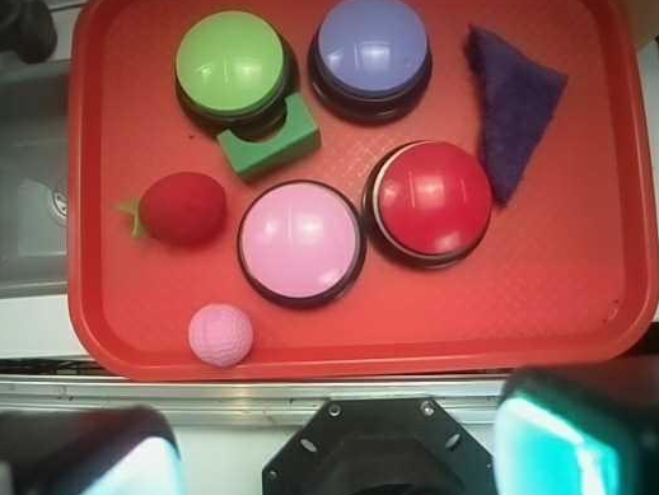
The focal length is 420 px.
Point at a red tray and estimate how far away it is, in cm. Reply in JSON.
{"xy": [557, 285], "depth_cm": 30.6}
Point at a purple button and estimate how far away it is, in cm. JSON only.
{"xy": [373, 46], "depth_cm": 27.8}
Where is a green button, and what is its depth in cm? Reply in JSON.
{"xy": [229, 55], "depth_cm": 27.7}
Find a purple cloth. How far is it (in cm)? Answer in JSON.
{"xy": [520, 88], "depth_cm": 29.1}
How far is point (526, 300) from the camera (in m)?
0.305
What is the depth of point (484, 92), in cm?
29.8
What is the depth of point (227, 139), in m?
0.287
